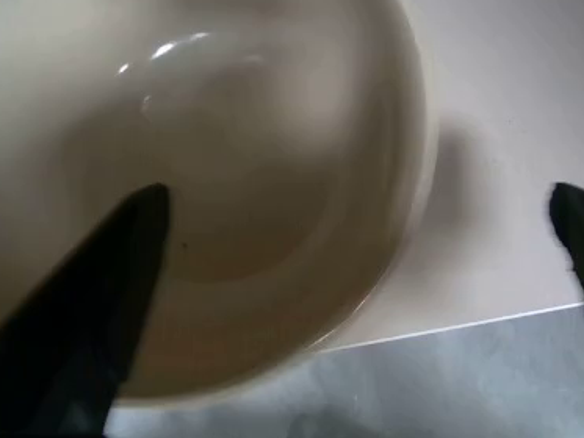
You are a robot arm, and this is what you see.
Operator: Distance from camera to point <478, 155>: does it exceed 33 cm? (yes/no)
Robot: no
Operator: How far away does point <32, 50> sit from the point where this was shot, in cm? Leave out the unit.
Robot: 17.5
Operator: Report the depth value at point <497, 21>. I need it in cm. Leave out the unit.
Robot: 19.0
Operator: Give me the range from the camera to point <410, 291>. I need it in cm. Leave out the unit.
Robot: 19.9
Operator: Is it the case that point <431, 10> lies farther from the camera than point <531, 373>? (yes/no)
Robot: no
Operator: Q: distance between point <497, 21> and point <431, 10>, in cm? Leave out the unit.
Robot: 2.6
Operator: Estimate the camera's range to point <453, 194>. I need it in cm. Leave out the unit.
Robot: 19.6
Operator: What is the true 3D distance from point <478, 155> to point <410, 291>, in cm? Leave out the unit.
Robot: 5.9
